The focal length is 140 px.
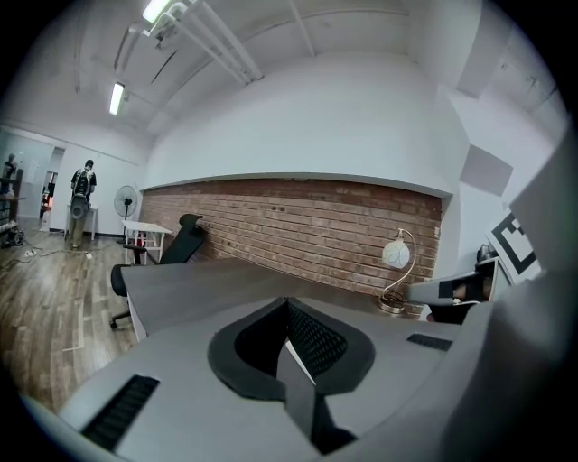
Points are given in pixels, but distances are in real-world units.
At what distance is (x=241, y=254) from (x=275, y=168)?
726 mm

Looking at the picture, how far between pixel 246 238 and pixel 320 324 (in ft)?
3.567

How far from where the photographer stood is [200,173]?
1.253 m

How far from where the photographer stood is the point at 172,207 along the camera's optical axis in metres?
1.747

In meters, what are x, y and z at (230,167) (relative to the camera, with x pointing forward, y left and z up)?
(1.057, 0.485, 0.564)

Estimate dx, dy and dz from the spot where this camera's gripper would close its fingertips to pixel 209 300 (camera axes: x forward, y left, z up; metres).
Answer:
(0.308, 0.286, -0.186)

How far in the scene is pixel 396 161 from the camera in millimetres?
585

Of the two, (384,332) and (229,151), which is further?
(229,151)

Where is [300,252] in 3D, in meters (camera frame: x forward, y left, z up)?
(0.910, -0.088, -0.131)

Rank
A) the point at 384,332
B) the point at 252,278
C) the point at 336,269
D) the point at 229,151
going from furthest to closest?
the point at 229,151 > the point at 336,269 > the point at 252,278 > the point at 384,332

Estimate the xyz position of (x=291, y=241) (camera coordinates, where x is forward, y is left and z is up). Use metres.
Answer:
(0.941, -0.028, -0.060)

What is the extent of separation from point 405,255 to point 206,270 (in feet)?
3.271

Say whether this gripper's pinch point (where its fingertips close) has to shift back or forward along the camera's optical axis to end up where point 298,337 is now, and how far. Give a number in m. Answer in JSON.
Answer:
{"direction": "back", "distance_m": 0.023}

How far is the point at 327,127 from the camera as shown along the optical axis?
2.455 feet

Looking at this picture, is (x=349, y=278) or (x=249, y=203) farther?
(x=249, y=203)

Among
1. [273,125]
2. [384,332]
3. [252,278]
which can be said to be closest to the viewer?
[384,332]

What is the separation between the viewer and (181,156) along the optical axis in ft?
5.045

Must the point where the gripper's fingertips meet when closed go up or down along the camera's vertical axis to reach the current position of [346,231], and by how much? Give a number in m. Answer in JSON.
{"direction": "up", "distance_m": 0.062}

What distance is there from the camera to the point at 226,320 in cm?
34.1

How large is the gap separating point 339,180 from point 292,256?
603mm

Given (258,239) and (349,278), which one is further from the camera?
(258,239)

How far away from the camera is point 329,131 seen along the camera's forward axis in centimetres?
74.3

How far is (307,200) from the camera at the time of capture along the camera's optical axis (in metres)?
0.913

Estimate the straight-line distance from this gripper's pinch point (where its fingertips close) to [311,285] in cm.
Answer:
73.0

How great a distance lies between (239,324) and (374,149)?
941mm

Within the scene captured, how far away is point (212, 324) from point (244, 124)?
1.485 m

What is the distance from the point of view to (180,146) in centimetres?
161.5
